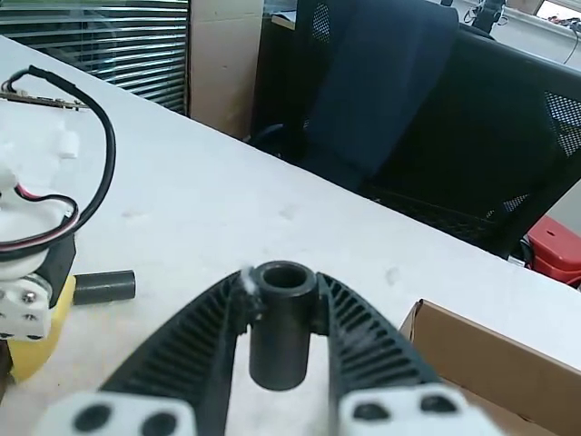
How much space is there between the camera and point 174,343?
0.10 metres

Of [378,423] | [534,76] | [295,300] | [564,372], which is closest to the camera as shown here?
[378,423]

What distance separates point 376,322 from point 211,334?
0.04 m

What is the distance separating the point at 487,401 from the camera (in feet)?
1.04

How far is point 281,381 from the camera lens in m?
0.14

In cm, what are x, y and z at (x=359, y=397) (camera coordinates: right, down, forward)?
(1.2, 3.4, 7.9)

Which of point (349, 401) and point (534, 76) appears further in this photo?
point (534, 76)

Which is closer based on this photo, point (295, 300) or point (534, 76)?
point (295, 300)

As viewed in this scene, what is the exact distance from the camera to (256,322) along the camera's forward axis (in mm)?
124

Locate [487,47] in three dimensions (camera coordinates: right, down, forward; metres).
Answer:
(0.260, -0.233, 0.561)

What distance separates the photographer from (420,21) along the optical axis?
21.48 inches

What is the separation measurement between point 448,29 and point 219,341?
1.874 ft

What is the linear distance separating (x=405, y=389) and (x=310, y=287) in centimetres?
4.9

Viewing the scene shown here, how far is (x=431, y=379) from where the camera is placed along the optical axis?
85 millimetres

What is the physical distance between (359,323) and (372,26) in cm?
55.8

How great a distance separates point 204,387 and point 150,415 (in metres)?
0.01

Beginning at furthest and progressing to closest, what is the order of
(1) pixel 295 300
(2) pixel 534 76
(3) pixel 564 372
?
(2) pixel 534 76
(3) pixel 564 372
(1) pixel 295 300

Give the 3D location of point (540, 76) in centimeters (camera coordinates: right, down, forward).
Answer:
(34.0, -19.8, 57.5)

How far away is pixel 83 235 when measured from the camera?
13.36 inches

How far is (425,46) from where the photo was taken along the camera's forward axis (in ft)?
1.82

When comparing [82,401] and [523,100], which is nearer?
[82,401]

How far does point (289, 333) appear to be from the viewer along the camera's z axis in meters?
0.13

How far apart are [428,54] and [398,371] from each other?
22.02 inches
